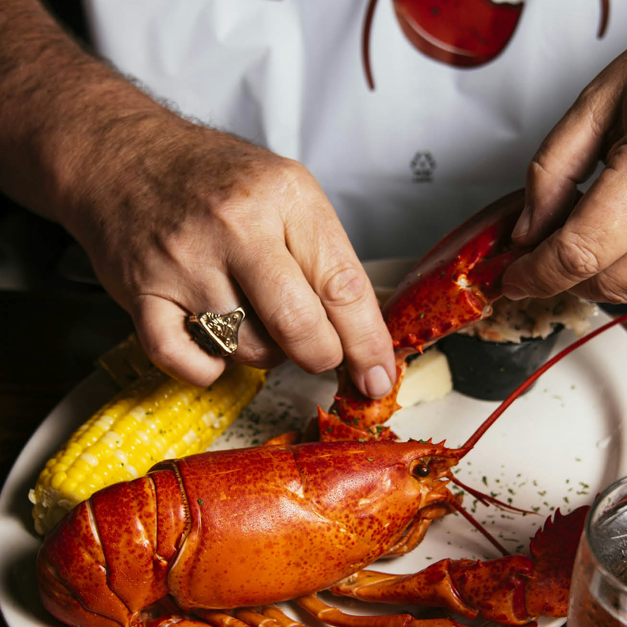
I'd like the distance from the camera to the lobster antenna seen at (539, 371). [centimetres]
Somewhere near 57.5 cm.
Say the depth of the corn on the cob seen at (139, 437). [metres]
0.589 m or so.
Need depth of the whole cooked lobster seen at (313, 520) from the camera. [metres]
The camera is 0.546 m from the whole cooked lobster seen at (313, 520).
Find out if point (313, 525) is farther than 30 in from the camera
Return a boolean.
false
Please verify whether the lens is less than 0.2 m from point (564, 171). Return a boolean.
false
